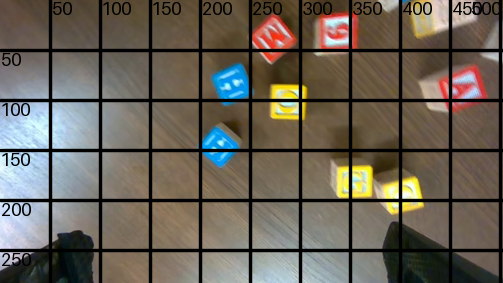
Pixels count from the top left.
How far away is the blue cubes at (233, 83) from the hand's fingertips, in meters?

Around 0.184m

